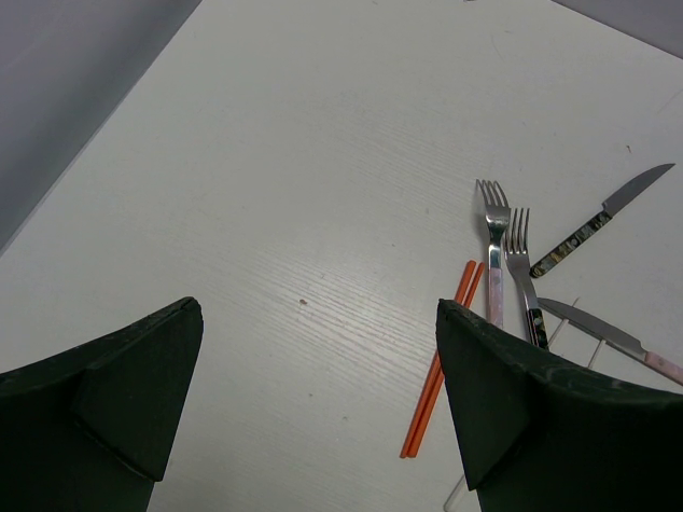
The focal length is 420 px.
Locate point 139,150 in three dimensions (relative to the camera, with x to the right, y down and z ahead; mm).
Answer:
(-195, -102, 402)

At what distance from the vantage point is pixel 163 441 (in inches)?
4.55

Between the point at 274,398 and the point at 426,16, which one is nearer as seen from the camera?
the point at 274,398

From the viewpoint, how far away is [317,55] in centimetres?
46.3

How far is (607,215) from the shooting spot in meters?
0.444

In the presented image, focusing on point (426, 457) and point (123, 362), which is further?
point (426, 457)

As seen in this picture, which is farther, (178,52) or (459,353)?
(178,52)

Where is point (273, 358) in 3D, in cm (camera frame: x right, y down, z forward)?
(-5.8, 8.7, 35.7)

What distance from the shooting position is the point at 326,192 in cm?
41.2

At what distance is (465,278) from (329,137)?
0.195 metres

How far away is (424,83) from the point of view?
469 millimetres

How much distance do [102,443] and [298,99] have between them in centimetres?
41.0

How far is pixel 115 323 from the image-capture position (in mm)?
349

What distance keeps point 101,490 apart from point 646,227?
526 millimetres

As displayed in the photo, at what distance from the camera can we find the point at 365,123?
44.3 cm

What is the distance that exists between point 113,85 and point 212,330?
0.921 ft

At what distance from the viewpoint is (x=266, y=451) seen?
33.4cm

